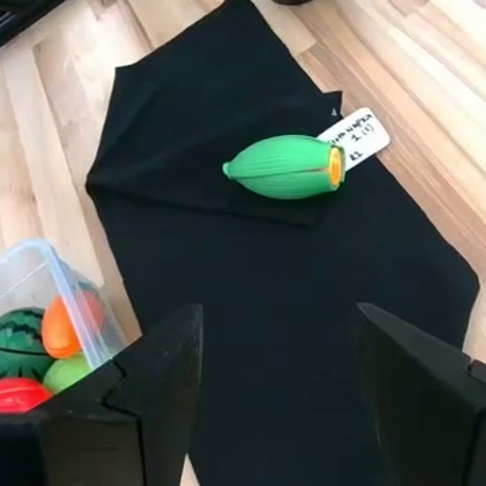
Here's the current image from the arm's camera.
the white tag at (358, 134) lateral position vs fingertips (centimetres; count right as positive): 8.1
side shift to align with the red toy at (12, 396) (centimetres; count right as positive): -15.6
the bright green oval toy vegetable at (289, 168) lateral side: right
